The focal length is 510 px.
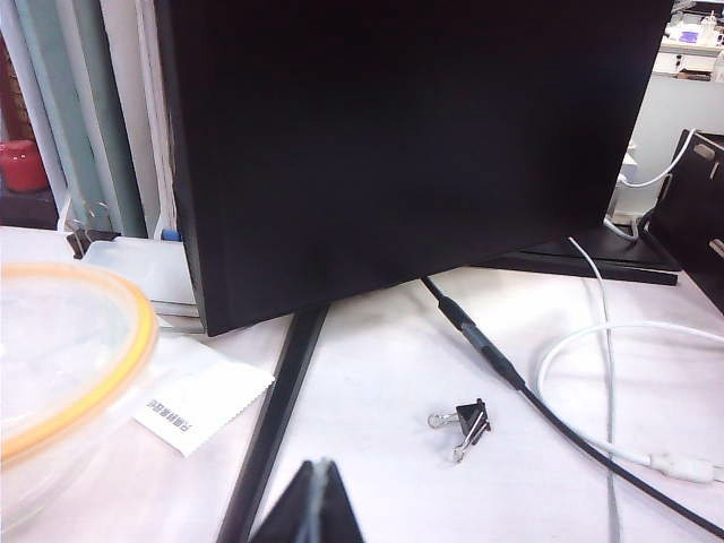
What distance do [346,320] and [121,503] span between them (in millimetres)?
198

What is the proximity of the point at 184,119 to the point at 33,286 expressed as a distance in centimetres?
14.0

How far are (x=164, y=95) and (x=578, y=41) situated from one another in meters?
0.26

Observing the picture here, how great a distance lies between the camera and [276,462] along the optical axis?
0.28m

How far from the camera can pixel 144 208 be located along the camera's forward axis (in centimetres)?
39.1

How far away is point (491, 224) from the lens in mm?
392

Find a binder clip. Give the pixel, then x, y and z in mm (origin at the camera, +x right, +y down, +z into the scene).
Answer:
[462,416], at (52, 83, 297)

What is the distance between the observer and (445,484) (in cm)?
27.9

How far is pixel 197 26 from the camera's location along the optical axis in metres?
0.22

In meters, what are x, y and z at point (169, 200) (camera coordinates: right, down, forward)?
(-0.144, -0.051, 0.367)

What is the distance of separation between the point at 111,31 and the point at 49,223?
5.98 inches

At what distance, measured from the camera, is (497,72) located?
0.32 meters

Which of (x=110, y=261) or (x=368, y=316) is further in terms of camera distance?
(x=368, y=316)

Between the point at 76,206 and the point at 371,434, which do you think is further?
the point at 76,206

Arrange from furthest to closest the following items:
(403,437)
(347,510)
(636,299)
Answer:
(636,299) > (403,437) > (347,510)

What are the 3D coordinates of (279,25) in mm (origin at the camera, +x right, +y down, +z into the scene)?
(-42, -113, 236)

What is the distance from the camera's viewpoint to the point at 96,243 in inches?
13.85

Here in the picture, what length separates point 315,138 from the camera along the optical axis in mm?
274
